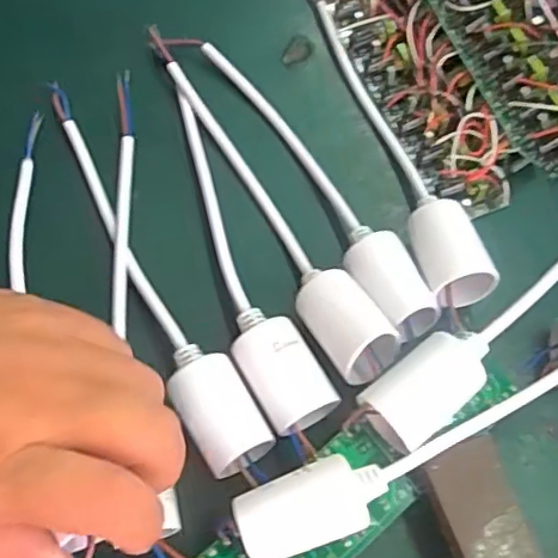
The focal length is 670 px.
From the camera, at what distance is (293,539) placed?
0.773ft

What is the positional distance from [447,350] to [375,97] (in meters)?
0.15

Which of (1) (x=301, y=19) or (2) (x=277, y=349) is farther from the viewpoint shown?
(1) (x=301, y=19)

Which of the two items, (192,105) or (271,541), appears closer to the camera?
(271,541)

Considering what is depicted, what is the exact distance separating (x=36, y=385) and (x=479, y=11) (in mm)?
294

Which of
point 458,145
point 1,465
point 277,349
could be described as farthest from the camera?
point 458,145

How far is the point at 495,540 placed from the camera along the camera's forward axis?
24.0cm

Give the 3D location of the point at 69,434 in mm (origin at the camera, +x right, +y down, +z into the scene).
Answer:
(-62, 47, 202)

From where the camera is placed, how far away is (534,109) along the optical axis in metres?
0.33

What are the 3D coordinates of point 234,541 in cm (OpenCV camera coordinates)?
(-1.6, 9.9, 25.0)

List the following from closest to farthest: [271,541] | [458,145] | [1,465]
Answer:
[1,465], [271,541], [458,145]

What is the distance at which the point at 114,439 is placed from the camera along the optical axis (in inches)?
8.16

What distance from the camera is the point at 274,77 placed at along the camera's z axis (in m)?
0.36

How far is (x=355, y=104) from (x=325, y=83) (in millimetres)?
21

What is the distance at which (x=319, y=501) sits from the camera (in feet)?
0.78

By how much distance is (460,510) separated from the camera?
0.800ft

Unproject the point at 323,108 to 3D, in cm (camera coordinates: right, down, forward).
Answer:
(2.4, -8.9, 34.9)

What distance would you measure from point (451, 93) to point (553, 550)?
0.21m

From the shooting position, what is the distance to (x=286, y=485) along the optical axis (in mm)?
238

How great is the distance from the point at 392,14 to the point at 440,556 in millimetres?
267

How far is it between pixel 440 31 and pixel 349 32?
0.05 metres

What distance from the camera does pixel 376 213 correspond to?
324 mm
